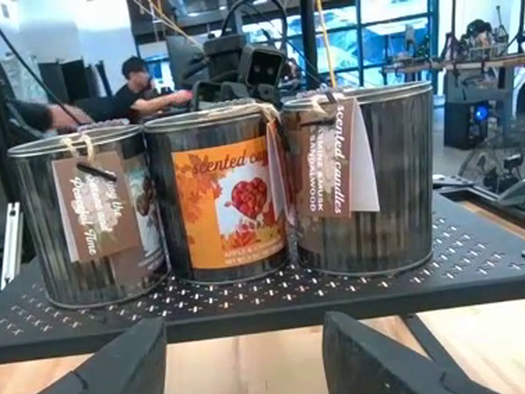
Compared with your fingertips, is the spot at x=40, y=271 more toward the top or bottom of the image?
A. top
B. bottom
A
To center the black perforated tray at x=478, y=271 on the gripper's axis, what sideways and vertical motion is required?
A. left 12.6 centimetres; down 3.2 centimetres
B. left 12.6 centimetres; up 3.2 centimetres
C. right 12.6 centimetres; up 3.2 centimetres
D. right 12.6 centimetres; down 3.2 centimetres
D
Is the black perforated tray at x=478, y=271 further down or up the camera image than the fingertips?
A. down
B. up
B
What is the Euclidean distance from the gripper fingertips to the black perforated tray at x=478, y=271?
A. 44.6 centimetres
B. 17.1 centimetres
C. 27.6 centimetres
B
